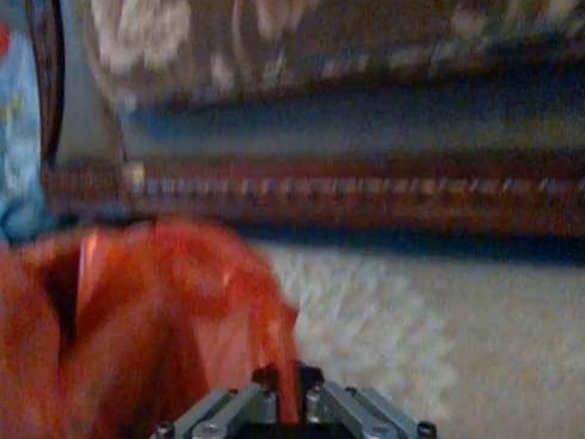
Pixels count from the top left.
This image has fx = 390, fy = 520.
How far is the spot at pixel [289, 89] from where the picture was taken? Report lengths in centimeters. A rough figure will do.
55 centimeters

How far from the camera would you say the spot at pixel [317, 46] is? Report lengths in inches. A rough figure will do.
20 inches

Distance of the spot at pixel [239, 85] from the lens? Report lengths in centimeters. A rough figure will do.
56 centimeters

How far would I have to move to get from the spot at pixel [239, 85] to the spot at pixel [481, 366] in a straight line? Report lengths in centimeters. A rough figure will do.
43 centimeters

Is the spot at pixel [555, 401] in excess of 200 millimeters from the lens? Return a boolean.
True

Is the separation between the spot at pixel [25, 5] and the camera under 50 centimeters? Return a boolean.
False

